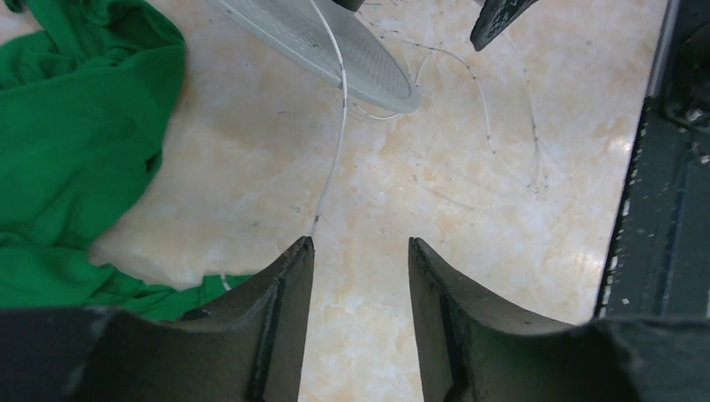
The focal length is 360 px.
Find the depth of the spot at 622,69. about 42.1 cm
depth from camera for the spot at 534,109 about 38.9 cm
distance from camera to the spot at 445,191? about 35.3 cm
